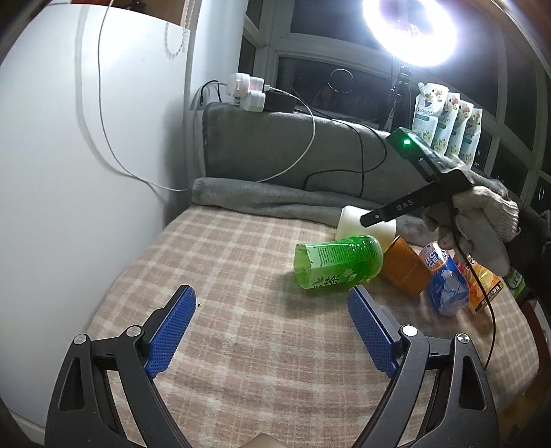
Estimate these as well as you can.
Query: I'd like to know the distance between the spot at pixel column 290, row 370 and the spot at pixel column 290, row 410. [centimeters]
Result: 4.4
Query: Tell me the distance between the spot at pixel column 200, row 167 and the spot at pixel column 365, row 390. [centimeters]
Result: 49.0
Query: ok so the spot at pixel column 290, row 370 and the spot at pixel column 200, row 167, which one is further away from the camera in this shot
Result: spot at pixel column 200, row 167
Query: Report the point-to-point distance between the spot at pixel column 199, row 294 and the spot at pixel column 135, row 124. [centimeters]
Result: 28.4
Query: How much farther from the viewer is the spot at pixel column 361, row 345 than the spot at pixel column 365, row 390, in centimeters?
Result: 4.9
Query: What distance separates the spot at pixel column 290, row 410 from the camera, in centimeters?
Result: 14.1
Query: Depth reading at the spot at pixel column 199, row 294, in centimeters?
Result: 24.5
